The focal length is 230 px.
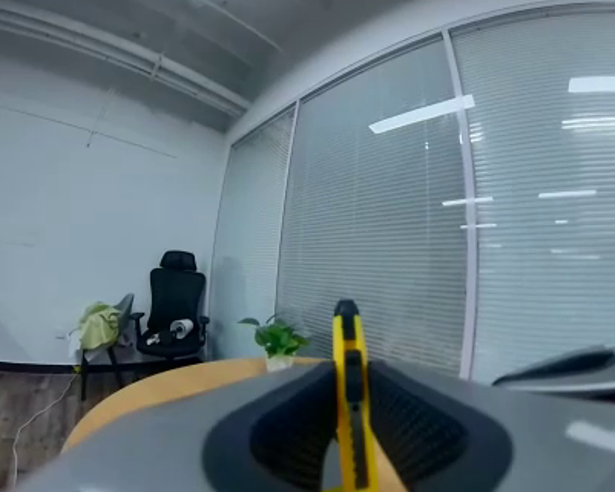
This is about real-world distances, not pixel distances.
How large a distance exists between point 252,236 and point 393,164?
3.793 feet

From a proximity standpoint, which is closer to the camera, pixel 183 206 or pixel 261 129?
pixel 261 129

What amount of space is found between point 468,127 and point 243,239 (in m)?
1.664

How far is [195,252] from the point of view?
2297 millimetres

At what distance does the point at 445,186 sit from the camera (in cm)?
79.4

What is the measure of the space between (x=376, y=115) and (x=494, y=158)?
64.8 centimetres

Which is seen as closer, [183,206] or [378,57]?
[378,57]

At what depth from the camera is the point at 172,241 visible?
2.170 m

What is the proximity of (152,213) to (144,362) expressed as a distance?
1.380 m

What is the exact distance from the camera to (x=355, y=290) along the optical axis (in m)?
1.042

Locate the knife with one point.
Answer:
(348, 410)

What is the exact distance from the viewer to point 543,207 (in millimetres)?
529

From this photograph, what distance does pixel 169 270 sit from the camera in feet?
6.848

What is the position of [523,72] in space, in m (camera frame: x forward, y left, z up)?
(0.564, -0.856, 0.735)

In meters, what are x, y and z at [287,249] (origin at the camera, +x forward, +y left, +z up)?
(1.422, 0.123, -0.019)

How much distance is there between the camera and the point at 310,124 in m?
1.465

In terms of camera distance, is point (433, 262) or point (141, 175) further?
point (141, 175)

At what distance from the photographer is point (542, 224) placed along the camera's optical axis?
530 millimetres
